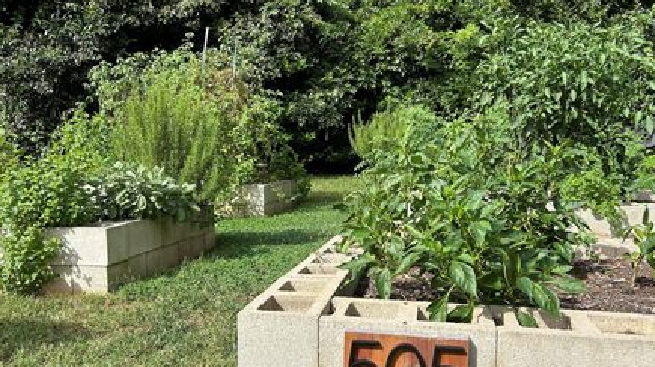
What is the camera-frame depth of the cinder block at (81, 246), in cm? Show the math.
Opposite edges: (47, 231), (106, 231)
Real span across the view ~ 36.0 cm
Span in the image = 106 - 47 = 59 px
Focal length ~ 620 px
Distance = focal length * real span / span in the image = 620 * 36.0 / 59 = 378.3 cm
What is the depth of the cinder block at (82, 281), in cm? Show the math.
Opposite edges: (49, 284), (110, 287)
Real span across the view ~ 37.4 cm
Span in the image = sqrt((110 - 49)**2 + (287 - 284)**2) = 61 px
Distance = focal length * real span / span in the image = 620 * 37.4 / 61 = 380.1 cm
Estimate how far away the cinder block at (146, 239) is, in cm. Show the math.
Opposite edges: (140, 219), (140, 253)
Real span across the view ~ 23.2 cm
Span in the image = 253 - 219 = 34 px
Distance = focal length * real span / span in the image = 620 * 23.2 / 34 = 423.1 cm
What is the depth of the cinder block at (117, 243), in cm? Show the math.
Opposite edges: (117, 222), (117, 262)
Real span across the view ~ 25.3 cm
Span in the image = 262 - 222 = 40 px
Distance = focal length * real span / span in the image = 620 * 25.3 / 40 = 392.1 cm
